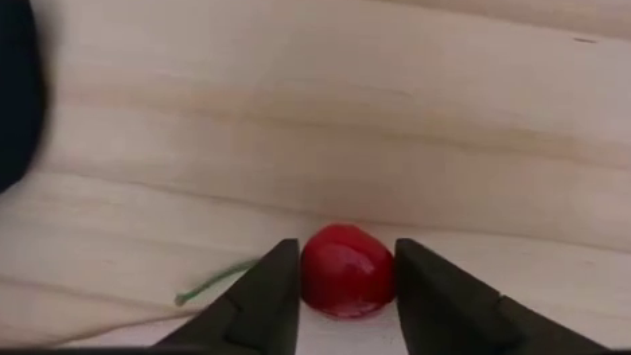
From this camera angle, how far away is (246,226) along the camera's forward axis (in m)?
0.122

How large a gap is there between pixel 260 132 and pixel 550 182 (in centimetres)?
7.6

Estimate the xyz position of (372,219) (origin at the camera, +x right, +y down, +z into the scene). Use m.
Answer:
(0.015, 0.011, 0.119)

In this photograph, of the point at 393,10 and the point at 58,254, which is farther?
the point at 58,254

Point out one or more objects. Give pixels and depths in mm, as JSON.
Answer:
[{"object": "green stem", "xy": [205, 285], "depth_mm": 128}, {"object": "small red cherry", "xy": [346, 270], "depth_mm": 100}]

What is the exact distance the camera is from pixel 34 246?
0.130 m

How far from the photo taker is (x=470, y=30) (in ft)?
0.337

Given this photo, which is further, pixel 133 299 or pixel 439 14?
pixel 133 299

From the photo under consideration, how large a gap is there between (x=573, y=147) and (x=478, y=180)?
0.024 meters

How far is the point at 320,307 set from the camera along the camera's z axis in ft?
0.340

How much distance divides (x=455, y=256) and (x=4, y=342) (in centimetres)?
14.5

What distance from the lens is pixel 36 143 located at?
12.0cm

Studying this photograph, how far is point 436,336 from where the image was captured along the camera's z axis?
8.0 centimetres

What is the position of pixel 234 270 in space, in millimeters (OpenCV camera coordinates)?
(-23, 27, 126)

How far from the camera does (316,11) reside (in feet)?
0.343

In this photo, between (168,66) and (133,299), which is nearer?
(168,66)

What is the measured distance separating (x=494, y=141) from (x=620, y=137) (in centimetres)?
3.0

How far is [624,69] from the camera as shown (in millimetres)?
102
